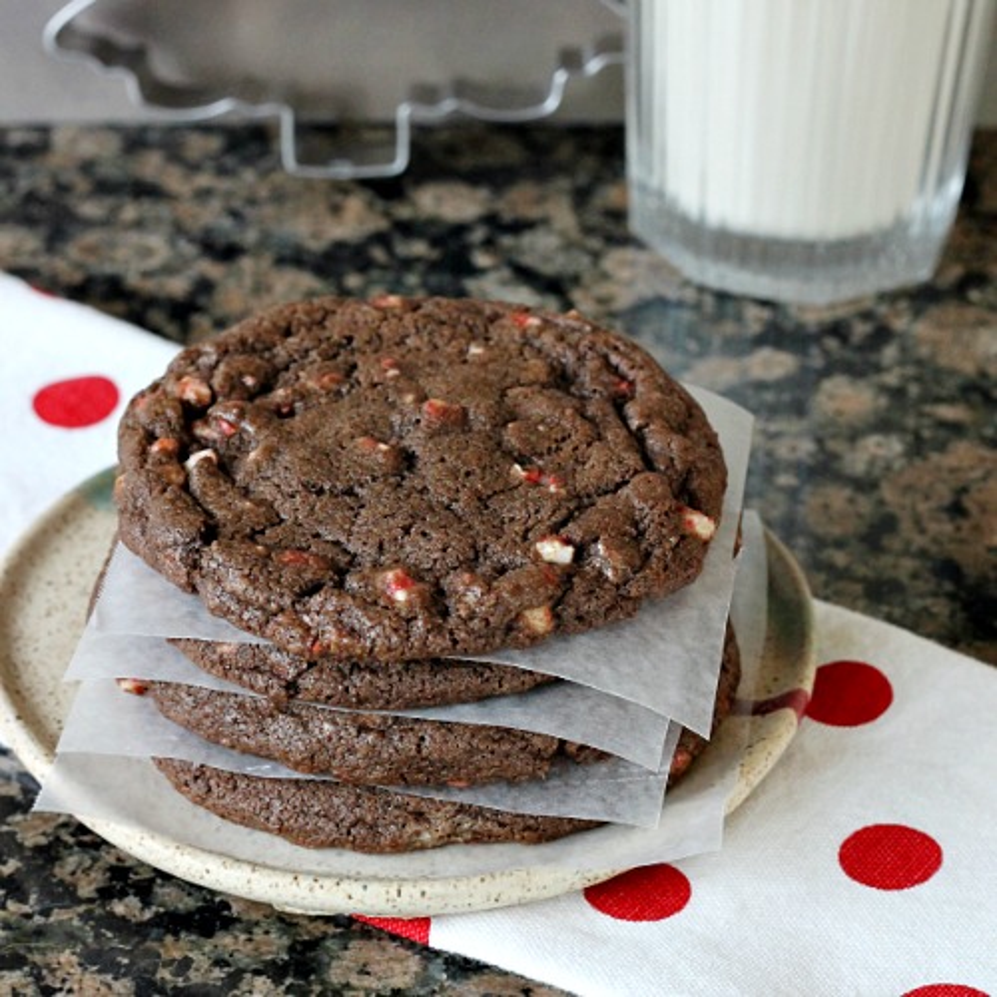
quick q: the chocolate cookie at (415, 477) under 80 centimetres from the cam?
Yes

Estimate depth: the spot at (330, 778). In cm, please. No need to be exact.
45

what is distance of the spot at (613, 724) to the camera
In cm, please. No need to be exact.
44

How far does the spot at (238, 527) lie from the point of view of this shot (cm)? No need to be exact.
45

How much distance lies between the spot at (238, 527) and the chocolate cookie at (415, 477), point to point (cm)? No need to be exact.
3

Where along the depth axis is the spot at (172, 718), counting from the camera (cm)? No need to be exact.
46

